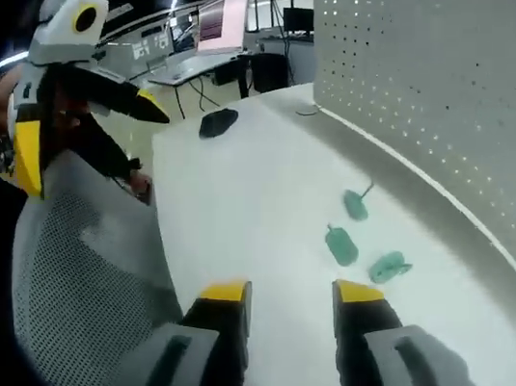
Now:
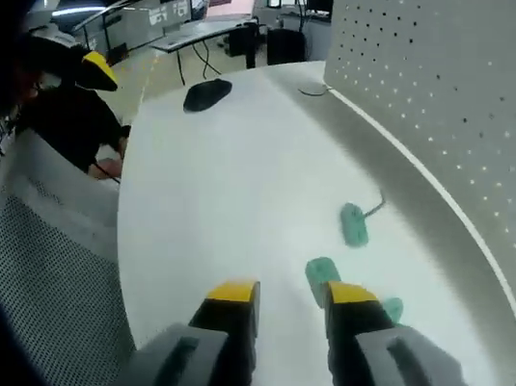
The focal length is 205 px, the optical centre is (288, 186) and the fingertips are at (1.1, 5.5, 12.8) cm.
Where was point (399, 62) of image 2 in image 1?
[374, 77]
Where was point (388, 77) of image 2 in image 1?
[366, 91]
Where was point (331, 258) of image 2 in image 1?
[343, 228]
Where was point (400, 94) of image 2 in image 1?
[377, 104]
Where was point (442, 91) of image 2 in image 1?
[415, 95]
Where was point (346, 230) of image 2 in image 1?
[349, 209]
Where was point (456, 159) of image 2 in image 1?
[440, 154]
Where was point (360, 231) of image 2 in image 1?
[360, 209]
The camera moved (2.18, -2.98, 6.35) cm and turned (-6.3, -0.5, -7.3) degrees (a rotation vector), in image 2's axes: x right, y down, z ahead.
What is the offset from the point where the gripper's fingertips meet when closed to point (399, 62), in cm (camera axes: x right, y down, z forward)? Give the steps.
Match in image 1: (374, 77)
Lens distortion: too large to triangulate
Depth by eye ≈ 20.0 cm
Right of the camera ≈ 14.4 cm
Down from the camera ≈ -16.2 cm
Offset = (right, down, depth) − fingertips = (14.4, -16.2, 20.0) − (1.1, 5.5, 12.8) = (13.3, -21.7, 7.2) cm
Between the fingers? no
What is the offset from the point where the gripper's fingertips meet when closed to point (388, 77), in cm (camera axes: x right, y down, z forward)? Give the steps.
Match in image 1: (366, 91)
Lens distortion: too large to triangulate
Depth by eye ≈ 22.9 cm
Right of the camera ≈ 13.8 cm
Down from the camera ≈ -15.1 cm
Offset = (right, down, depth) − fingertips = (13.8, -15.1, 22.9) − (1.1, 5.5, 12.8) = (12.7, -20.6, 10.1) cm
Between the fingers? no
